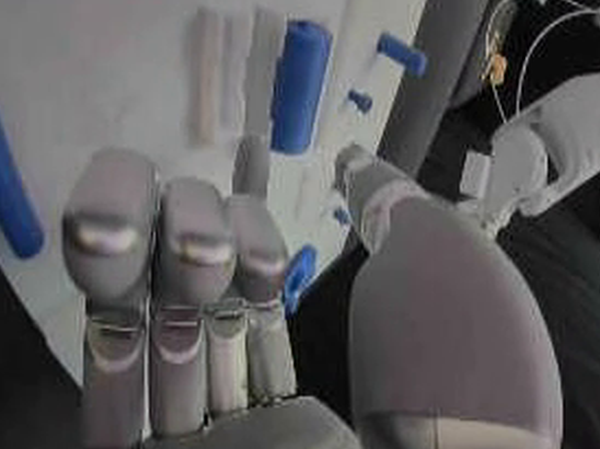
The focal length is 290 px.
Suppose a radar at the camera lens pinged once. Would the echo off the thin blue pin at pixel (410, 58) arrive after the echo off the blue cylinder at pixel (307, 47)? yes
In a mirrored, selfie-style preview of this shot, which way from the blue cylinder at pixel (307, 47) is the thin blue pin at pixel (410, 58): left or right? left
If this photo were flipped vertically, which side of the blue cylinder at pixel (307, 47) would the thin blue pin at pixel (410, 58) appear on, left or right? right
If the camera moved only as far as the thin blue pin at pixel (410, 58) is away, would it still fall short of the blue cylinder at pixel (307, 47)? no
